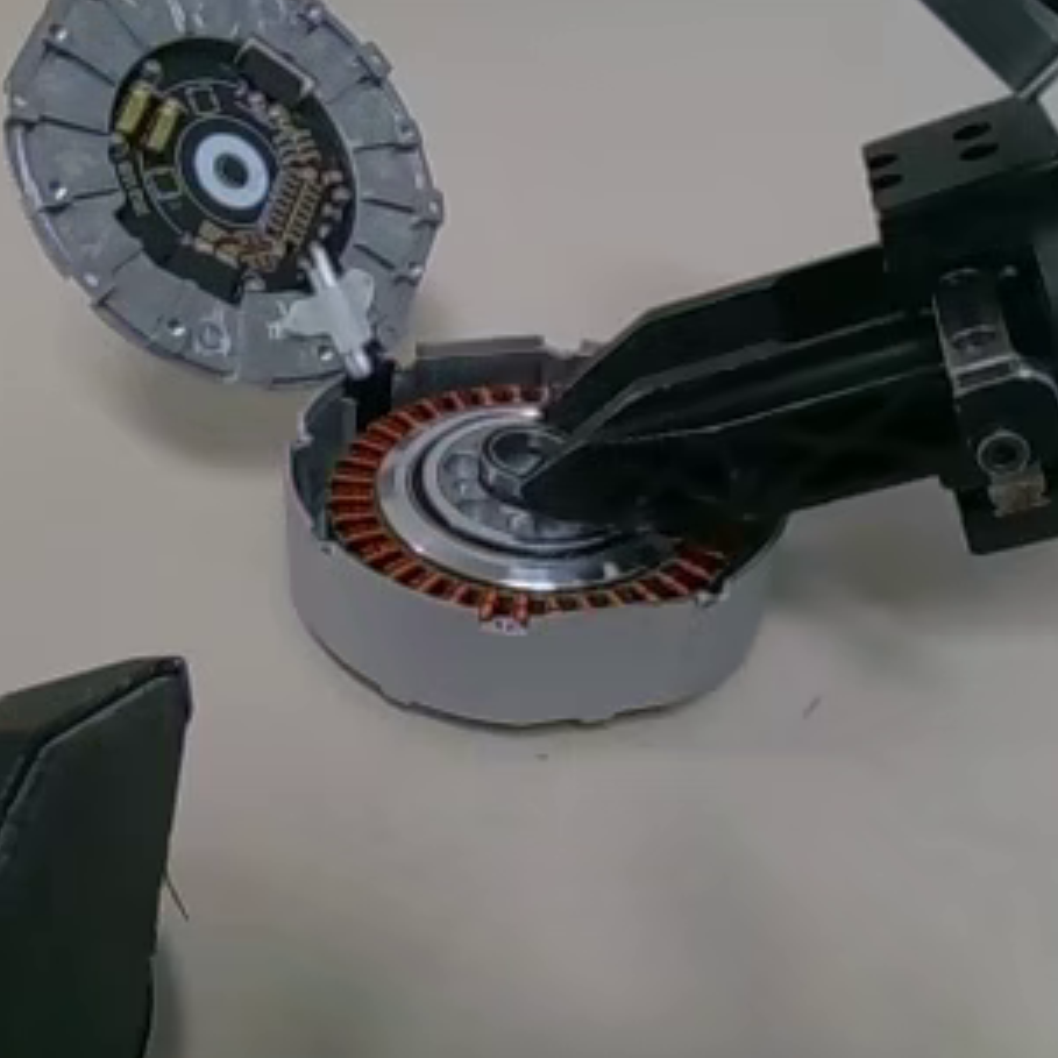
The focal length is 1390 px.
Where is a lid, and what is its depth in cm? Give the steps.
Location: (200, 130)
Edges: (23, 55), (421, 274)
Size in pixels = √((421 − 23)² + (274 − 55)²) = 454 px
True size ≈ 8.0 cm
Depth = focal length × true size ÷ size in pixels = 1390 × 8.0 ÷ 454 = 24.5 cm
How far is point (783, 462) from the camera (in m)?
0.210
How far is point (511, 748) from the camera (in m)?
0.219
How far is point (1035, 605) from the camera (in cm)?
25.9
